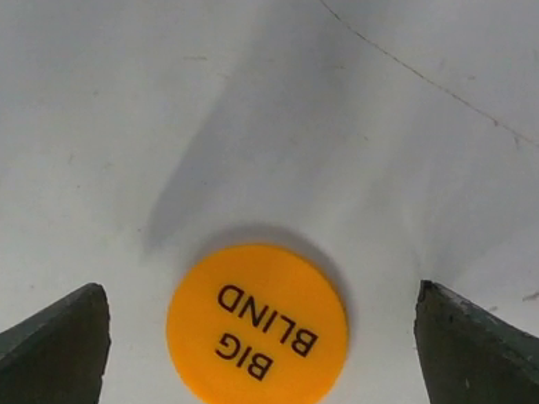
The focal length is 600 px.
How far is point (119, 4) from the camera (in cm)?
15.1
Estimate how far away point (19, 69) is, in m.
0.158
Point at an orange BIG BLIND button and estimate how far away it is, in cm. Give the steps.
Pixel: (255, 309)
Opposite edges: (167, 332), (346, 332)
Size in the image = 346 − 167 = 179 px
Real size ≈ 4.8 cm
Distance = focal length × real size / size in the image = 600 × 4.8 / 179 = 16.1 cm
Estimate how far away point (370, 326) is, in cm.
15.5
